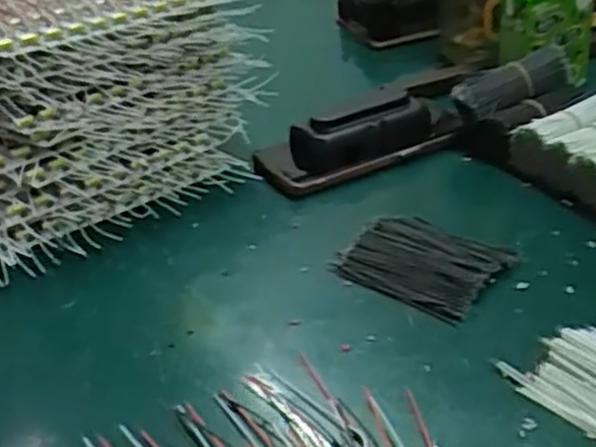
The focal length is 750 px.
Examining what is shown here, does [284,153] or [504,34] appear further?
[504,34]

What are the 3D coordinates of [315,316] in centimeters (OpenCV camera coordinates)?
(0.9, 5.1, 41.1)

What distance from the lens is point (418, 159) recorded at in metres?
0.557

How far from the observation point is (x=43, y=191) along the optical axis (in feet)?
1.655

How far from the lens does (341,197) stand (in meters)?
0.538

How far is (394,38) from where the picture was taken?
0.766 meters

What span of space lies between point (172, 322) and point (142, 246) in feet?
0.281

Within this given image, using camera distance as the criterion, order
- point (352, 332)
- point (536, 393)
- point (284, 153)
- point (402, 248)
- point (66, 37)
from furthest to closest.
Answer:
1. point (284, 153)
2. point (66, 37)
3. point (402, 248)
4. point (352, 332)
5. point (536, 393)

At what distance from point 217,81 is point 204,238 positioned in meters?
0.143

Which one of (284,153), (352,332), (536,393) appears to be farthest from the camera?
(284,153)

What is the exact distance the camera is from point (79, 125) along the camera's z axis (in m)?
0.512

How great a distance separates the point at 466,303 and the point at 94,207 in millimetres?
262

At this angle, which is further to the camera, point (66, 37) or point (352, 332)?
point (66, 37)

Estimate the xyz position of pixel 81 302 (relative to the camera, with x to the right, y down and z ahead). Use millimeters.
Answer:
(-129, 47, 452)

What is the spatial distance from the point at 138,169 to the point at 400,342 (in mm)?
245

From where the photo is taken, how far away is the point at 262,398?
0.358 meters

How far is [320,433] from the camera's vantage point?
337 millimetres

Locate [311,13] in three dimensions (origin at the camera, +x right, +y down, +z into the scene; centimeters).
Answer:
(1.6, -24.7, 87.7)

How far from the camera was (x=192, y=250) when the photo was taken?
490mm

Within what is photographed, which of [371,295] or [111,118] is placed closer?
[371,295]

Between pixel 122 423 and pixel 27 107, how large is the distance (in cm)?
25.0

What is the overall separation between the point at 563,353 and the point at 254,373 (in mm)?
151

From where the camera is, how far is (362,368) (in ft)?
1.226
